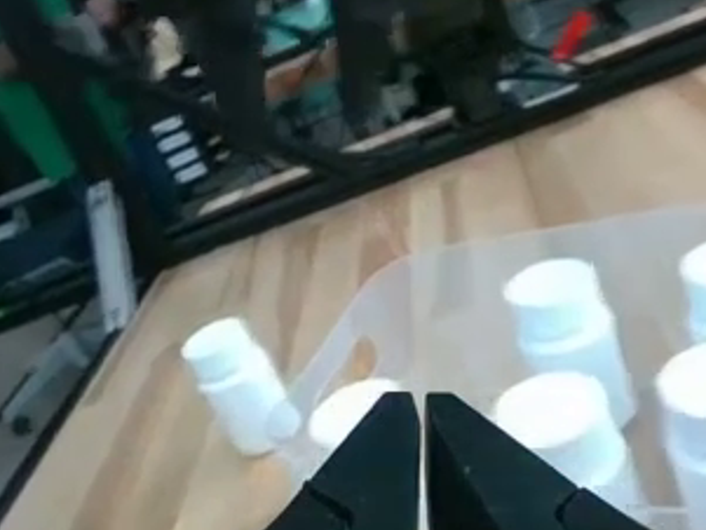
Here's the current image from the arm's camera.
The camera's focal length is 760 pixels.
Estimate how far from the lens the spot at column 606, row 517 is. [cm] 6.9 cm
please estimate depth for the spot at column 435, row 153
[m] 0.729 m
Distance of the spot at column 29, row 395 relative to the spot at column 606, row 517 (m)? 3.249 m
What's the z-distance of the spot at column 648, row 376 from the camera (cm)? 34.8 cm
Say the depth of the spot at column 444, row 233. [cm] 59.5 cm
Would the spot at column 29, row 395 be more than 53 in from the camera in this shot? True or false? True
